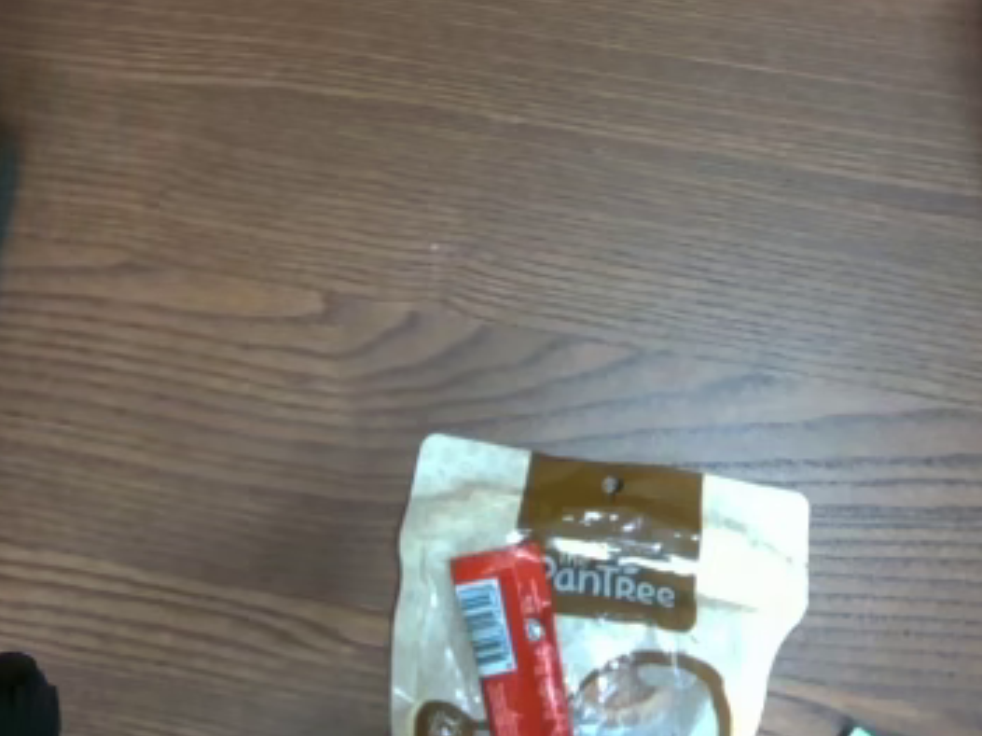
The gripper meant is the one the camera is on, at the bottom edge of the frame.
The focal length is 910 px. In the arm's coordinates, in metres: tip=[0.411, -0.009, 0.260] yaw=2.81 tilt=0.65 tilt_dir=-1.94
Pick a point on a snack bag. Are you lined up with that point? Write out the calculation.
Snack bag: pixel (675, 547)
Spot straight below the gripper: (497, 609)
Offset right in the image ≈ 0.066 m
Offset up in the image ≈ 0.023 m
Image right, in the arm's axes = (cos(yaw), sin(yaw)) = (cos(2.81), sin(2.81)) = (-0.946, 0.326)
Image up, in the arm's axes = (-sin(yaw), cos(yaw)) = (-0.326, -0.946)
Move = offset right · image right + offset up · image up = 0.066 · (-0.946, 0.326) + 0.023 · (-0.326, -0.946) = (-0.070, 0.000) m
Target = tip + move = (0.411, -0.009) + (-0.070, 0.000) = (0.341, -0.009) m
Distance to move = √((-0.070)² + 0.000²) = 0.070 m
Lined up (within 0.02 m)? 0.070 ≥ 0.02, so no
